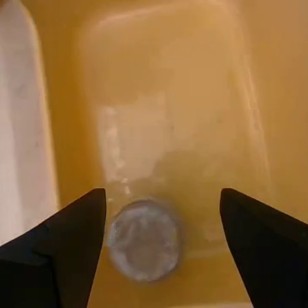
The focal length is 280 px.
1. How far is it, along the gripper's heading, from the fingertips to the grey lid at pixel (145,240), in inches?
0.5
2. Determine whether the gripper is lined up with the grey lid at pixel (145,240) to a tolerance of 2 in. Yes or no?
Yes
